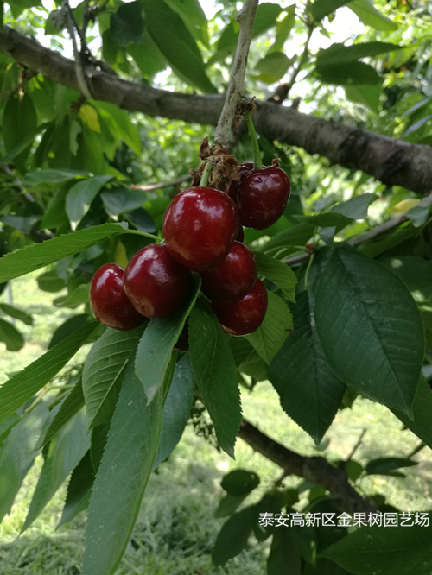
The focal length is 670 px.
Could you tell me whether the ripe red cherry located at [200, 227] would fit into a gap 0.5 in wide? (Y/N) N
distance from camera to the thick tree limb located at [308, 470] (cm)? 48.4 cm
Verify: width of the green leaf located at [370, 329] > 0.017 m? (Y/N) Y
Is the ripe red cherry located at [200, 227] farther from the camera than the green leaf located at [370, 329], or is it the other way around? The green leaf
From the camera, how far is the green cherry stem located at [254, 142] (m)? 0.247 m
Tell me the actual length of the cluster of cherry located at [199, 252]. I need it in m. 0.076 m
